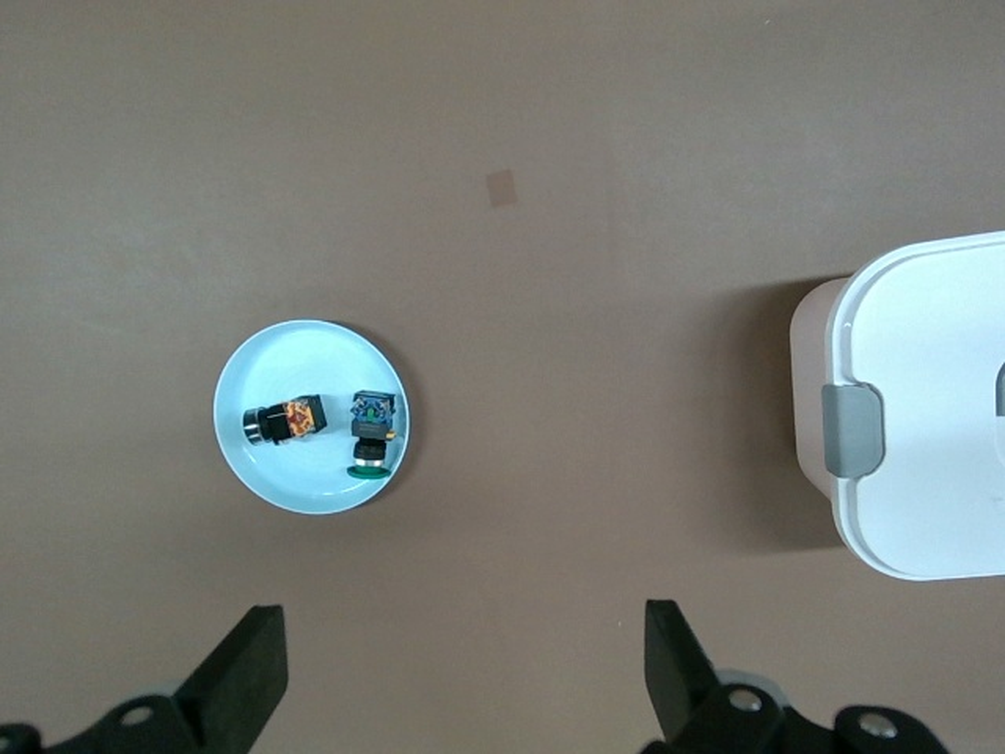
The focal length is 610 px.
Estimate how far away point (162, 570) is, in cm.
61.5
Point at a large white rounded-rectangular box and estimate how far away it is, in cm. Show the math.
Pixel: (899, 344)
Opposite edges: (898, 250), (898, 577)
Apparent size = 577 - 250 = 327 px
Physical size ~ 22.3 cm
Depth = focal length * physical size / apparent size = 610 * 22.3 / 327 = 41.6 cm
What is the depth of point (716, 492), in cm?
57.5
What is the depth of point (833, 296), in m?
0.434
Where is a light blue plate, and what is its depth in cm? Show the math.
Pixel: (302, 357)
Opposite edges: (214, 417), (409, 417)
Apparent size = 409 - 214 = 195 px
Physical size ~ 18.6 cm
Depth = focal length * physical size / apparent size = 610 * 18.6 / 195 = 58.2 cm
